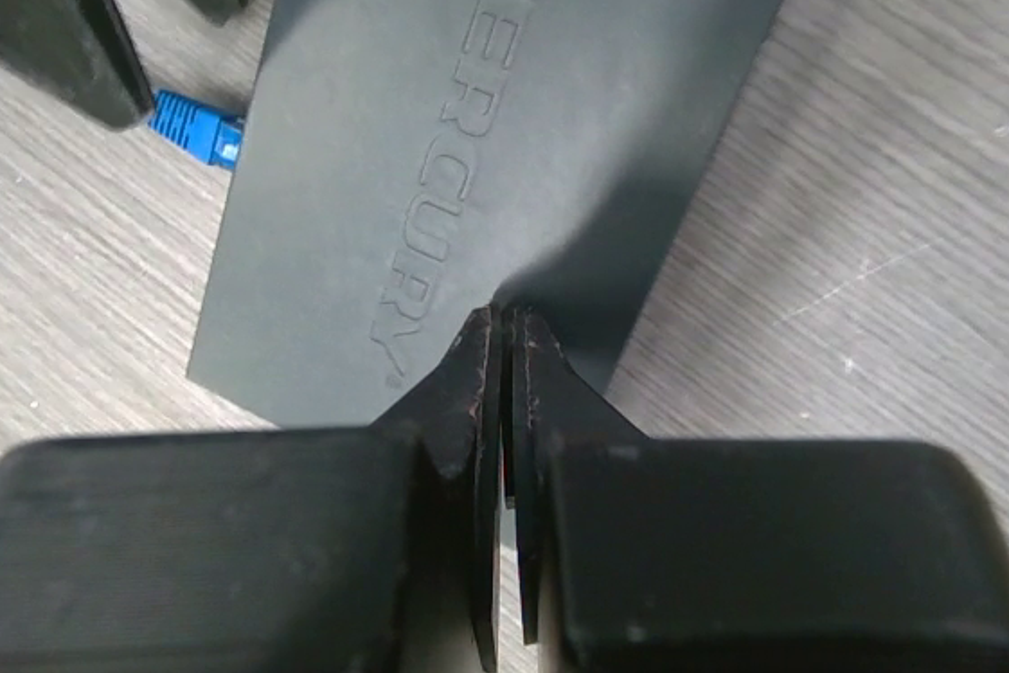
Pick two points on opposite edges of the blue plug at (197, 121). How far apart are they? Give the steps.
Real span ≈ 1.2 cm
Edge pixels: (187, 150), (204, 105)
Apparent span = √((204 − 187)² + (150 − 105)²) = 48 px
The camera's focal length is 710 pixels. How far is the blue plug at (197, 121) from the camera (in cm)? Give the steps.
Depth = focal length × real span / apparent span = 710 × 1.2 / 48 = 17.8 cm
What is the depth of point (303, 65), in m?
0.154
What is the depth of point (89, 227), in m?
0.211
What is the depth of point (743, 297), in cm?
16.3
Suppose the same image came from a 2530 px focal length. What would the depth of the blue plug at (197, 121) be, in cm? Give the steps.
Depth = focal length × real span / apparent span = 2530 × 1.2 / 48 = 63.2 cm
